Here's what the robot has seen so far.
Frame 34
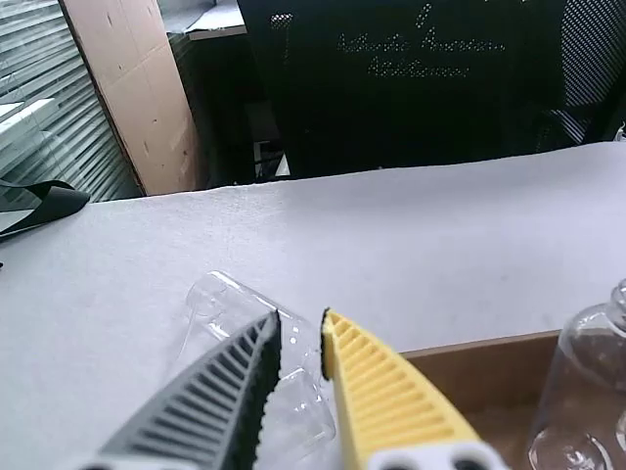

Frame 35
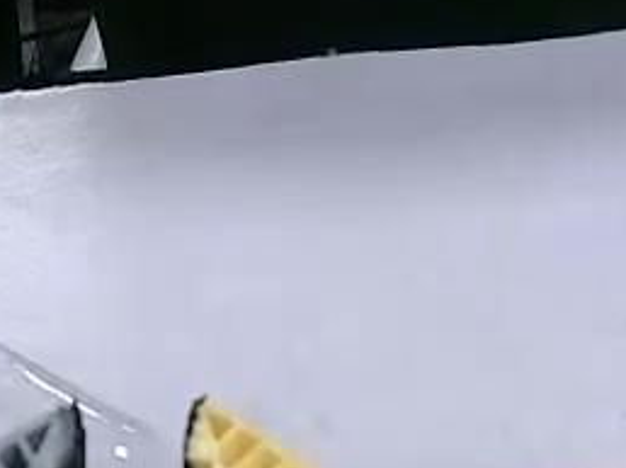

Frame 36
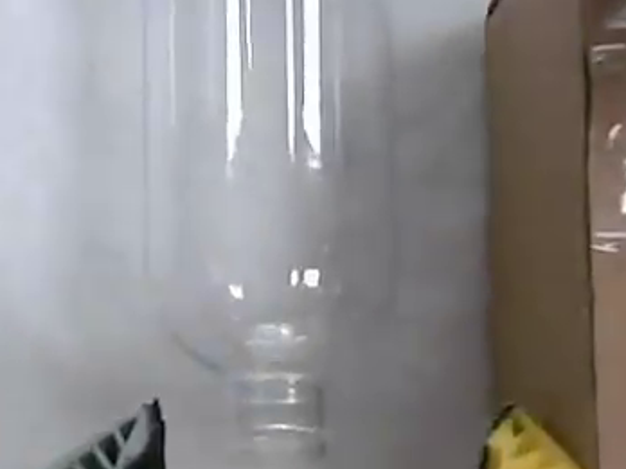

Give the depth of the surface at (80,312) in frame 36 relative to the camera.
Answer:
About 15.7 cm
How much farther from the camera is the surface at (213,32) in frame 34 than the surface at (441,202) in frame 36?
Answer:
107.5 cm
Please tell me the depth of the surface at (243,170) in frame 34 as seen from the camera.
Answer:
About 156.3 cm
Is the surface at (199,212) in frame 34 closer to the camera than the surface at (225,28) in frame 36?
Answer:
Nope
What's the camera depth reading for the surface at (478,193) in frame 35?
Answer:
About 38.5 cm
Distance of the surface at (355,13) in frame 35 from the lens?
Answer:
About 56.7 cm
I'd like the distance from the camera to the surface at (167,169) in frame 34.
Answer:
About 101.6 cm
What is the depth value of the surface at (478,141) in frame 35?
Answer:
About 40.9 cm
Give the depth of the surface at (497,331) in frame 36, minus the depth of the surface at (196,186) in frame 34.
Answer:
-100.8 cm
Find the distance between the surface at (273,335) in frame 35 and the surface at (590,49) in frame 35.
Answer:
About 20.6 cm
